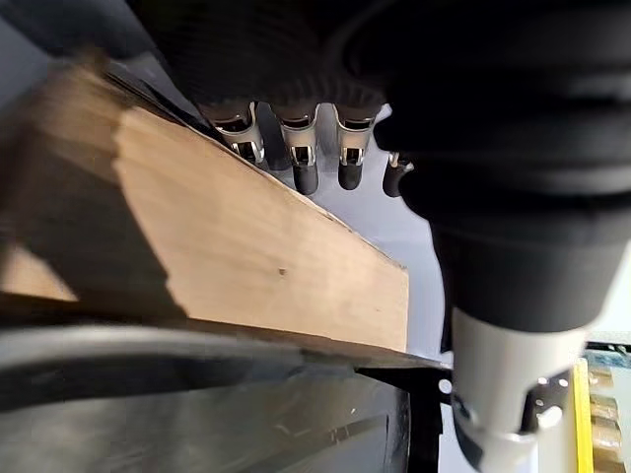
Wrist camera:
How far is point x=22, y=298 from where the picture was taken, in mm?
65mm from the camera.
Along the viewing direction, how far away is point x=15, y=137, in mm?
Roughly 64mm from the viewpoint.
Estimate the distance from the camera to point x=474, y=331. In mm, please.
I'd estimate 72mm.
